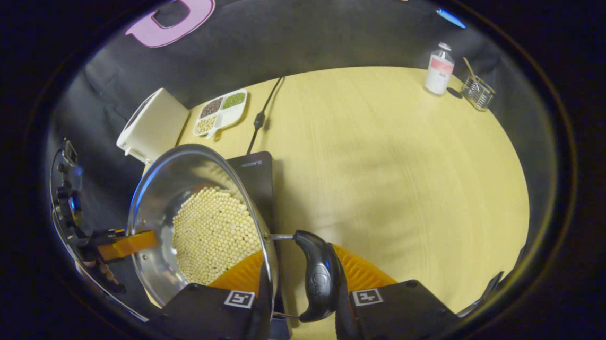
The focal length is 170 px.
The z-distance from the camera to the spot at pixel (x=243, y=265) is four inches.
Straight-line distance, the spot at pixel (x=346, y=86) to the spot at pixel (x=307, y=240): fourteen inches.
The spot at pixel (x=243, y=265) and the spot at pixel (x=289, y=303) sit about four inches from each other.
